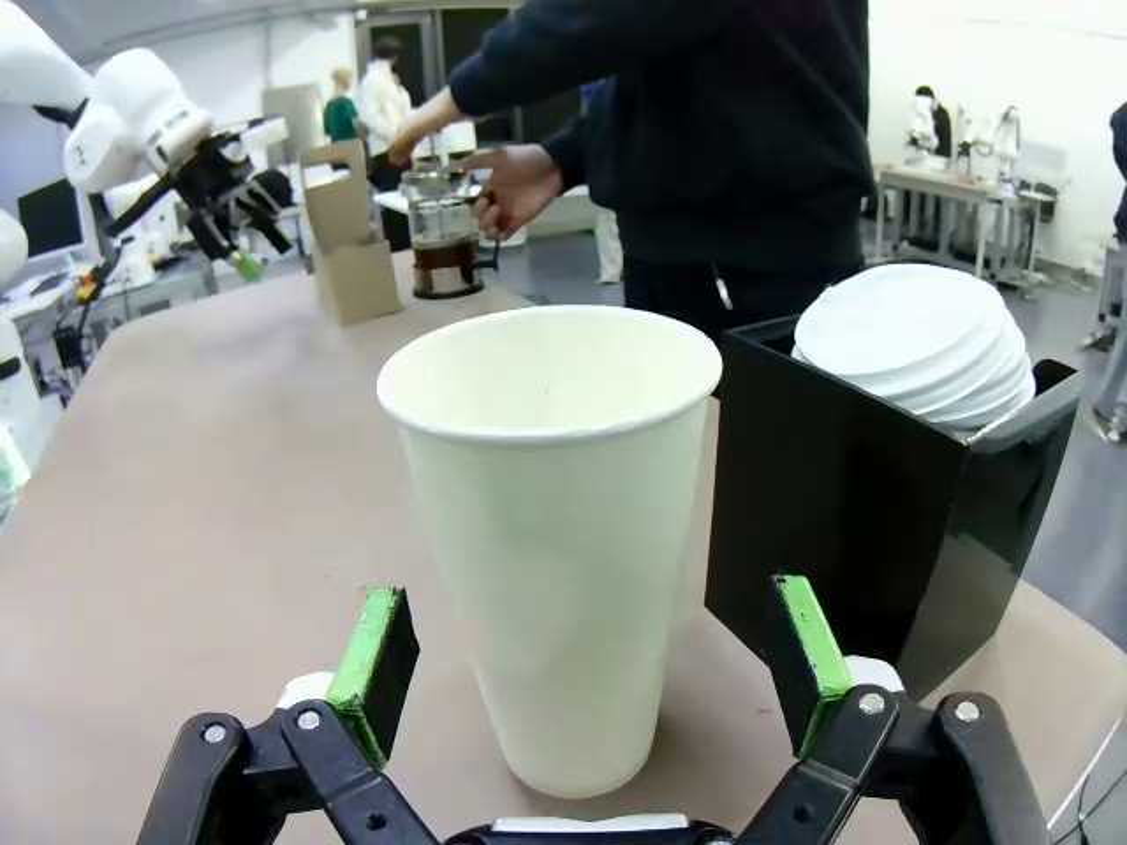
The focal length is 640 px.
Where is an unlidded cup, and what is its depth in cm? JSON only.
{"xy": [548, 527], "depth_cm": 14.1}
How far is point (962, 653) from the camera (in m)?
0.24
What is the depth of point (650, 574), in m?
0.16
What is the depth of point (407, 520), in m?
0.39
